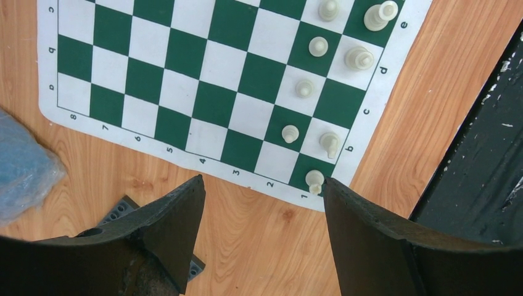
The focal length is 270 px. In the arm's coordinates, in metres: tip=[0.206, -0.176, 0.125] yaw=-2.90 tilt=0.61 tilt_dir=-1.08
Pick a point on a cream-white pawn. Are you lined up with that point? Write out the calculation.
Cream-white pawn: pixel (314, 179)
Going straight down, the gripper lands at: (284, 135)
Gap right in the image ~ 0.031 m
Gap up in the image ~ -0.044 m
Image right, in the arm's axes = (cos(yaw), sin(yaw)) = (cos(-2.90), sin(-2.90)) = (-0.971, -0.239)
Image up, in the arm's axes = (-sin(yaw), cos(yaw)) = (0.239, -0.971)
Move = gap right * image right + gap up * image up = 0.031 * (-0.971, -0.239) + (-0.044) * (0.239, -0.971) = (-0.041, 0.035) m
New position = tip + move = (0.206, -0.176) + (-0.041, 0.035) = (0.165, -0.141) m
Length of the move = sqrt((-0.041)**2 + 0.035**2) = 0.054 m
Lined up (within 0.02 m)? 0.054 >= 0.02, so no
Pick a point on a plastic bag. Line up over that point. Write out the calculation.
Plastic bag: pixel (31, 168)
Going straight down, the gripper lands at: (284, 135)
Gap right in the image ~ -0.259 m
Gap up in the image ~ -0.041 m
Image right, in the arm's axes = (cos(yaw), sin(yaw)) = (cos(-2.90), sin(-2.90)) = (-0.971, -0.239)
Image up, in the arm's axes = (-sin(yaw), cos(yaw)) = (0.239, -0.971)
Move = gap right * image right + gap up * image up = -0.259 * (-0.971, -0.239) + (-0.041) * (0.239, -0.971) = (0.242, 0.102) m
New position = tip + move = (0.206, -0.176) + (0.242, 0.102) = (0.448, -0.074) m
Length of the move = sqrt(0.242**2 + 0.102**2) = 0.263 m
Lined up to begin with (within 0.02 m)? 0.263 >= 0.02, so no
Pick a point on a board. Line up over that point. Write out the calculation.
Board: pixel (169, 74)
Going straight down, the gripper lands at: (284, 135)
Gap right in the image ~ -0.112 m
Gap up in the image ~ 0.053 m
Image right, in the arm's axes = (cos(yaw), sin(yaw)) = (cos(-2.90), sin(-2.90)) = (-0.971, -0.239)
Image up, in the arm's axes = (-sin(yaw), cos(yaw)) = (0.239, -0.971)
Move = gap right * image right + gap up * image up = -0.112 * (-0.971, -0.239) + 0.053 * (0.239, -0.971) = (0.121, -0.025) m
New position = tip + move = (0.206, -0.176) + (0.121, -0.025) = (0.327, -0.201) m
Length of the move = sqrt(0.121**2 + (-0.025)**2) = 0.124 m
Lined up to begin with (within 0.02 m)? 0.124 >= 0.02, so no
